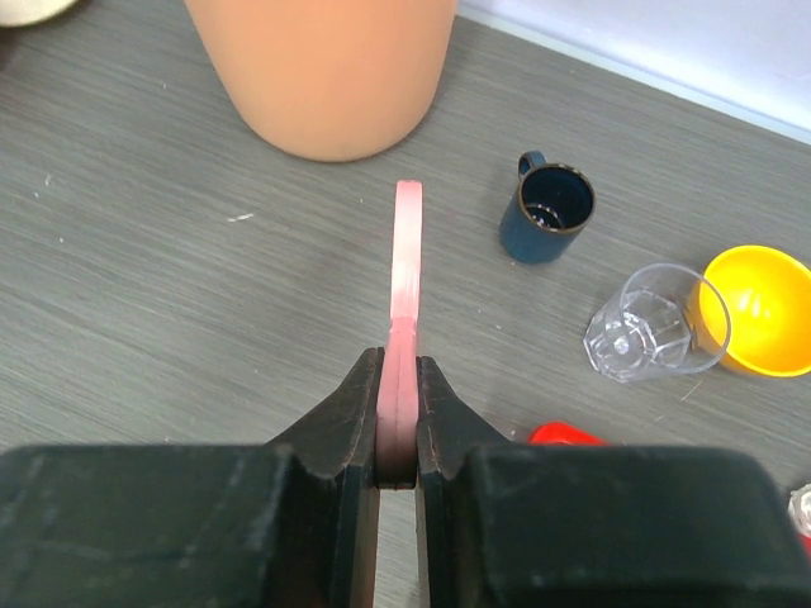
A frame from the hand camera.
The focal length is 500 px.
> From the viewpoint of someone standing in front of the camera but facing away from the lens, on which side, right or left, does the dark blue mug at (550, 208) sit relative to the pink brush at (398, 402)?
Right
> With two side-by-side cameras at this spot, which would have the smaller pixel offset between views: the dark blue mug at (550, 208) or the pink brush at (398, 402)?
The dark blue mug
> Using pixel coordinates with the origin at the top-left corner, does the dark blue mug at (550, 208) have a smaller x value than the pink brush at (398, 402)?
No
